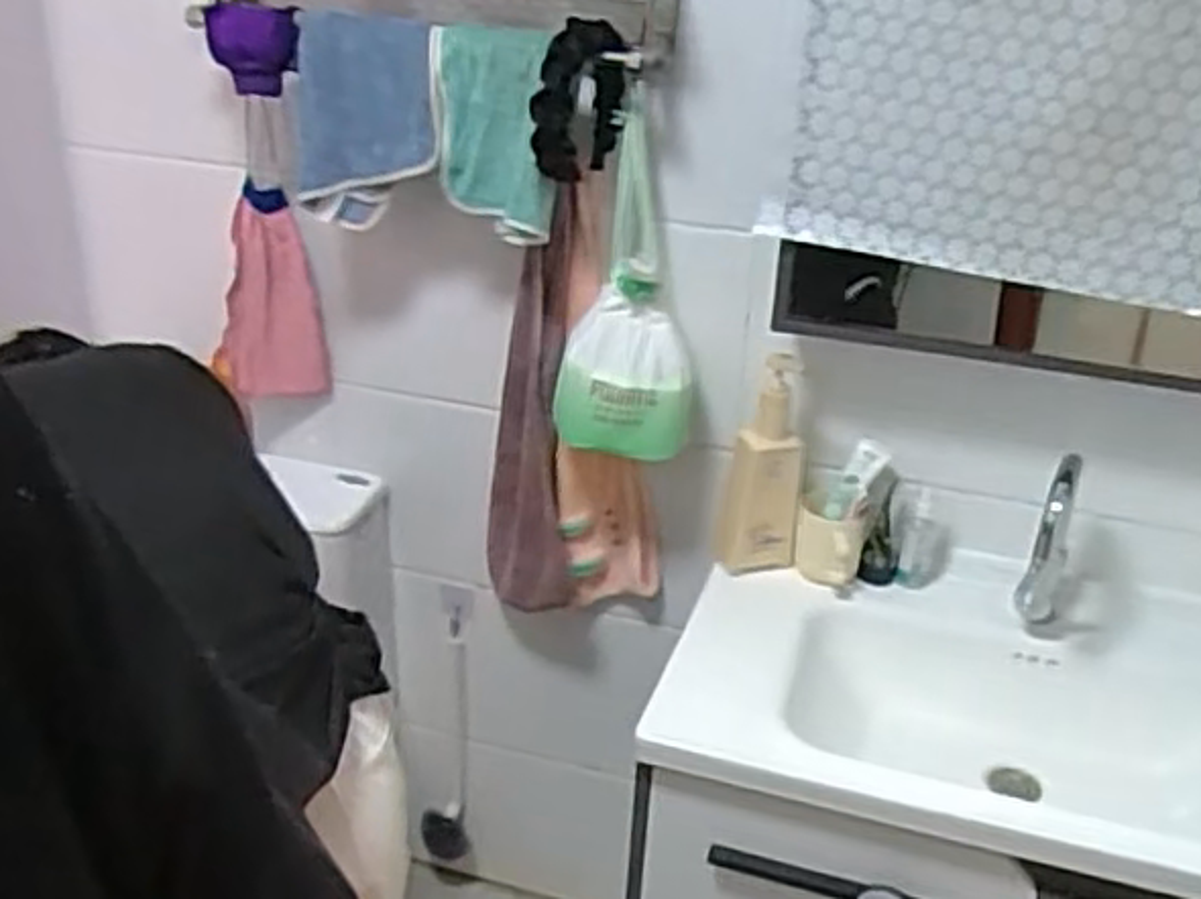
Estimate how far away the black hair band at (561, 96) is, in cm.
133.3
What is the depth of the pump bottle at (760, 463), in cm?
145.7
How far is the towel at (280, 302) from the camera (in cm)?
164.5
